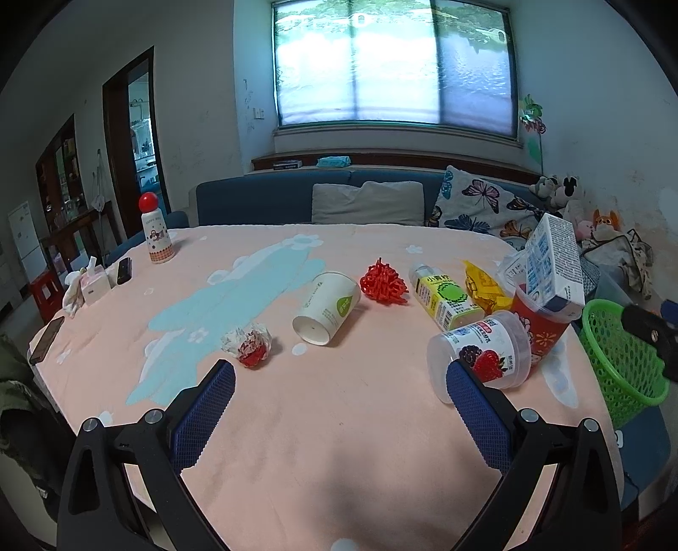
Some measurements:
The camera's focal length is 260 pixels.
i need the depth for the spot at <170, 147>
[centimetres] The camera is 147.4 cm from the spot at <170, 147>.
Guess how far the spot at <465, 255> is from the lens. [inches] 20.7 in.
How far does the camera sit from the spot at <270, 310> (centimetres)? About 40.0 cm from the camera.
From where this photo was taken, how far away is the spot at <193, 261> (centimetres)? 57.1 cm, roughly.
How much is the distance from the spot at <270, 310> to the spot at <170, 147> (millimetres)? That's roughly 1942 mm.
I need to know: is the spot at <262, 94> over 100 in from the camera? no
